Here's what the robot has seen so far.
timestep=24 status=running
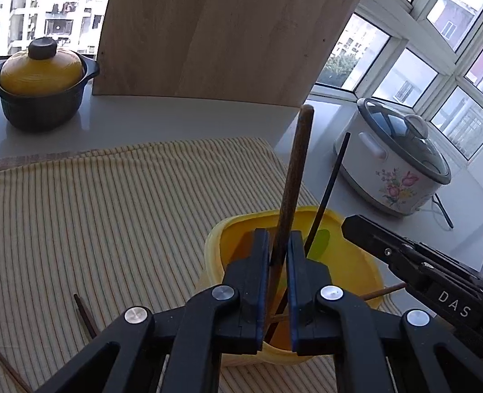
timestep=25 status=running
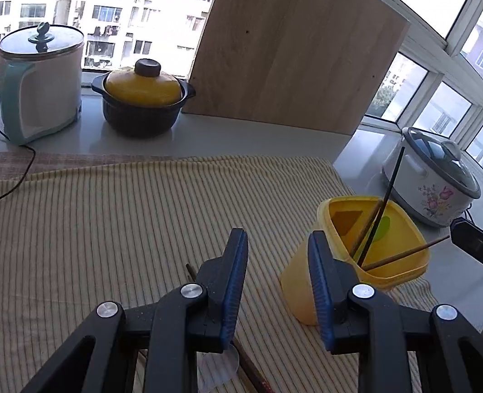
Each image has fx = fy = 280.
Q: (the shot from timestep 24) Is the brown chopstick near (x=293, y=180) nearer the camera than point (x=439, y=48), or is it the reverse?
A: The brown chopstick near (x=293, y=180).
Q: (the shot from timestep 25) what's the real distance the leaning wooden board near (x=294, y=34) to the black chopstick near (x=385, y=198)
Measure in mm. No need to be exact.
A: 425 millimetres.
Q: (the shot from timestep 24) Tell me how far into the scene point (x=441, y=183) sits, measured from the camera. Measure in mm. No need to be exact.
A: 461 millimetres.
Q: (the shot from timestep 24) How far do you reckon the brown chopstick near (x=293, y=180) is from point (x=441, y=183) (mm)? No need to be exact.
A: 516 millimetres.
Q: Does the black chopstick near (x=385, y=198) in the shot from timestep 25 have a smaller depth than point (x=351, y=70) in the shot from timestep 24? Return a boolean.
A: True
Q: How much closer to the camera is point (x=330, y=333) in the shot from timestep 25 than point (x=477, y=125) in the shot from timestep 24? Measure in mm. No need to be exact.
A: 1159 millimetres.
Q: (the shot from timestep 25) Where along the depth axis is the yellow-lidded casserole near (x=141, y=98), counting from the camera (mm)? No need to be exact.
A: 427 millimetres.
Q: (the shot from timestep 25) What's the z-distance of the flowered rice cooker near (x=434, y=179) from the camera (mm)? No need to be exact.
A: 515 millimetres.
